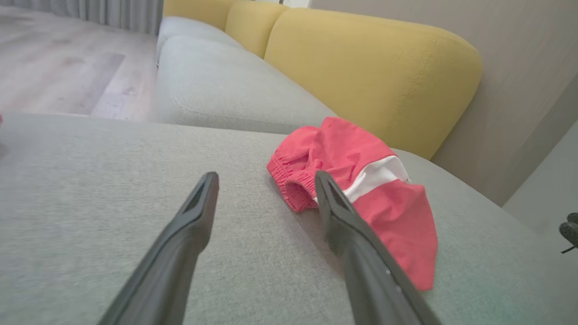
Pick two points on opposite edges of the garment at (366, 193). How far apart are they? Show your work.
Actual size ≈ 19.6 cm
Edges: (282, 141), (437, 238)
Size in the image = √((437 - 282)² + (238 - 141)²) = 183 px
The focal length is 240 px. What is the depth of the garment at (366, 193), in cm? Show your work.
Distance = focal length × actual size / size in the image = 240 × 19.6 / 183 = 25.7 cm
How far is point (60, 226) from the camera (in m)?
0.168
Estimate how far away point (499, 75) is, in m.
0.704
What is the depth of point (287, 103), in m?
0.701
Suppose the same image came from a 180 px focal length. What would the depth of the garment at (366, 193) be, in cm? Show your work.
Distance = focal length × actual size / size in the image = 180 × 19.6 / 183 = 19.3 cm
